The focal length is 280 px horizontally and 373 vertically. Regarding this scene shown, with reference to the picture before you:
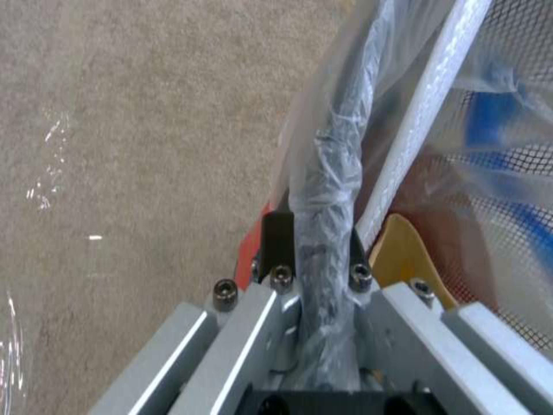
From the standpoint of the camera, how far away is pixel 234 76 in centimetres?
51.7

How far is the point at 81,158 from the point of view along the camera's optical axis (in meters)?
0.395

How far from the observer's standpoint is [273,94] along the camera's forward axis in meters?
0.531

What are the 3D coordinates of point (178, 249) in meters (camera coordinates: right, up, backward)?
(-0.138, -0.046, -0.397)

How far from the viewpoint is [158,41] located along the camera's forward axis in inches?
19.41

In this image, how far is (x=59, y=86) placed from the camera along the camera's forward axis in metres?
0.418

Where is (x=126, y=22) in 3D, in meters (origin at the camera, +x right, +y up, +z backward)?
(-0.261, 0.240, -0.487)

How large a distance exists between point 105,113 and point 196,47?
0.181 meters

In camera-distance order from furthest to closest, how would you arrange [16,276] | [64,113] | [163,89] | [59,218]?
[163,89] → [64,113] → [59,218] → [16,276]

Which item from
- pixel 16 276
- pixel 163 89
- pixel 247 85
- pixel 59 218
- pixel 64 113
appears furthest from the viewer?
pixel 247 85

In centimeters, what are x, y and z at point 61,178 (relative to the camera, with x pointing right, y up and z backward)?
(-29.3, 2.8, -38.0)

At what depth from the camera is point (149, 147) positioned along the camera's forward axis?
430 mm

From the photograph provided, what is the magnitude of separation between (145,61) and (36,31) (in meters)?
0.158

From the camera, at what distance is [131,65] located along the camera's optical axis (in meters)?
0.463

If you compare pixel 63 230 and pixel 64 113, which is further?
pixel 64 113

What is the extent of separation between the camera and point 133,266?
1.224 feet

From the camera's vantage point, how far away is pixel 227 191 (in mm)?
445

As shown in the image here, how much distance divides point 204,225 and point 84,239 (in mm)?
153

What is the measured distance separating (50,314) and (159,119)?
0.811 ft

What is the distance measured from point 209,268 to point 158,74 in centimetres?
26.5

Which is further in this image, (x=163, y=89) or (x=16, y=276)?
(x=163, y=89)

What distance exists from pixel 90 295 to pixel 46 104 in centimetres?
22.5

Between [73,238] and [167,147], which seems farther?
[167,147]
